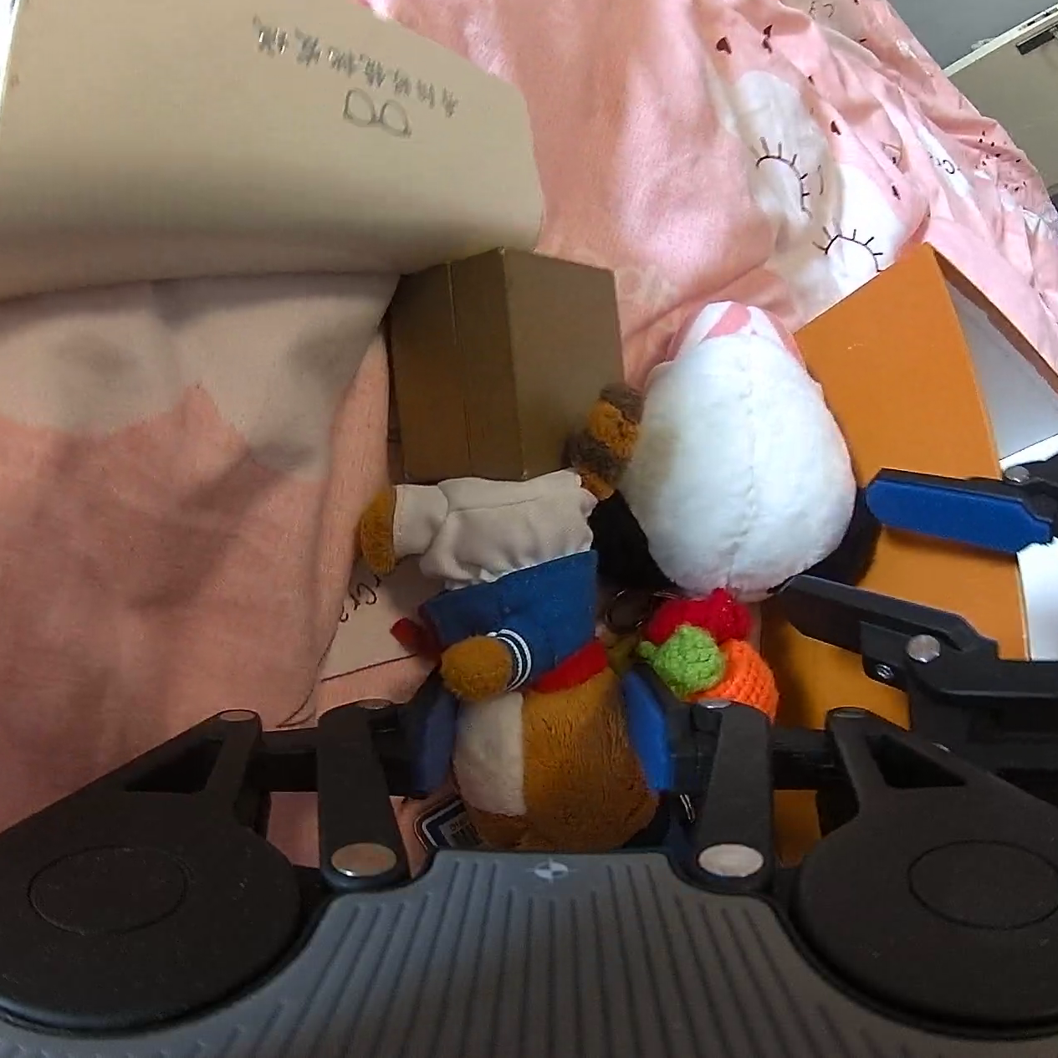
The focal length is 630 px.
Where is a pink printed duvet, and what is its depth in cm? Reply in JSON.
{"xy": [121, 486], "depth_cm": 8.4}
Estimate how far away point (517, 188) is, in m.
0.154
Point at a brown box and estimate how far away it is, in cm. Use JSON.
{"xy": [503, 342], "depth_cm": 14.6}
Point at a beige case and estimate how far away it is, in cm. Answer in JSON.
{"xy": [154, 123], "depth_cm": 6.2}
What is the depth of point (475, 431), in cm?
15.5
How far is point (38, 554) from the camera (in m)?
0.069
